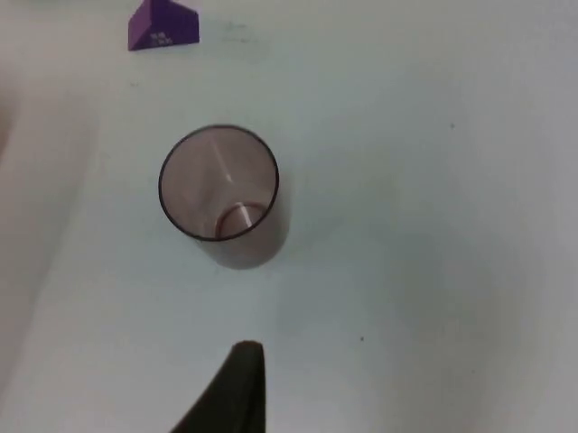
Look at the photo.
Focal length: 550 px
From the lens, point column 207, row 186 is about 37.0 cm away.
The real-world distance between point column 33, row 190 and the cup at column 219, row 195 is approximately 15.3 cm.
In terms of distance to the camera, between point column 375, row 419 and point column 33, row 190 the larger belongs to point column 33, row 190.
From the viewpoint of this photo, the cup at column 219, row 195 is 39.0 cm away.
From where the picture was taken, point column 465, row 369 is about 36.5 cm away.
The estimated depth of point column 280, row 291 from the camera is 39.0 cm.
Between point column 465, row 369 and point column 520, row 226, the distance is 10.8 cm.
